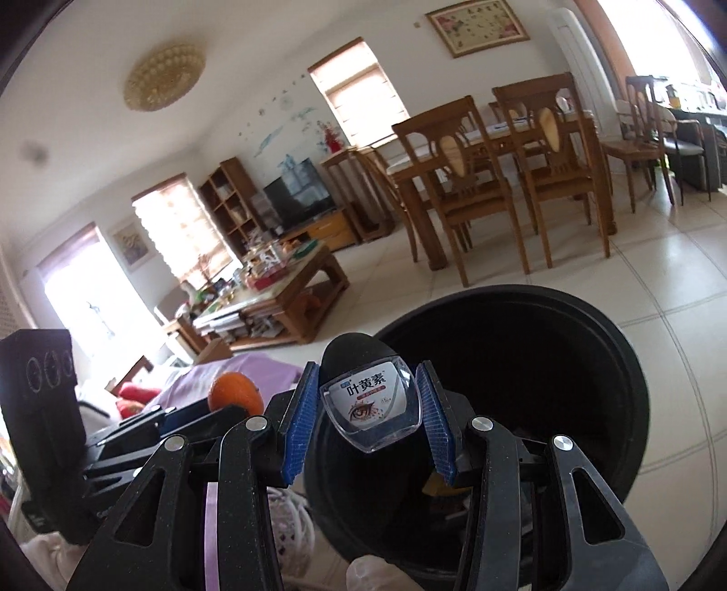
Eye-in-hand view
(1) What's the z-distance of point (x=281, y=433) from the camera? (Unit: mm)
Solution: That's 77 millimeters.
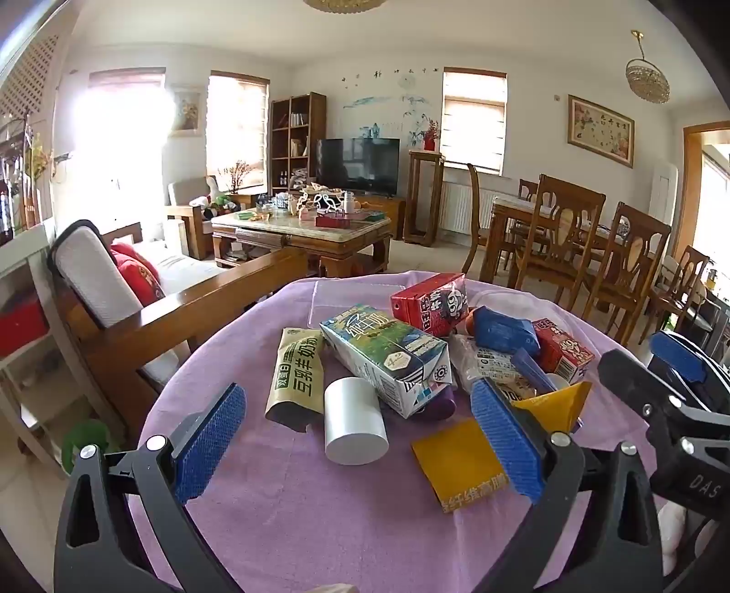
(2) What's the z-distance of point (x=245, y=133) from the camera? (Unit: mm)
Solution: That's 3252 millimeters.
